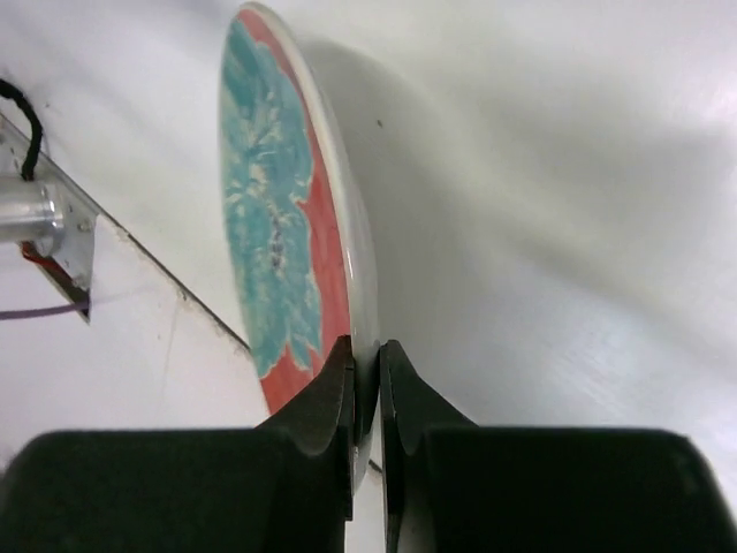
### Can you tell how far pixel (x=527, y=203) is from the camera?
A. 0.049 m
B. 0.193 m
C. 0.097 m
B. 0.193 m

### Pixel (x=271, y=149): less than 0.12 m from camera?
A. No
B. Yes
A. No

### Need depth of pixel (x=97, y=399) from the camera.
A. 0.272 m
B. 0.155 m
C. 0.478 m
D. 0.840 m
C. 0.478 m

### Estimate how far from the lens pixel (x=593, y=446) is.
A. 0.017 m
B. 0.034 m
B. 0.034 m

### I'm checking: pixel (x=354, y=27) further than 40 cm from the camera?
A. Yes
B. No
B. No

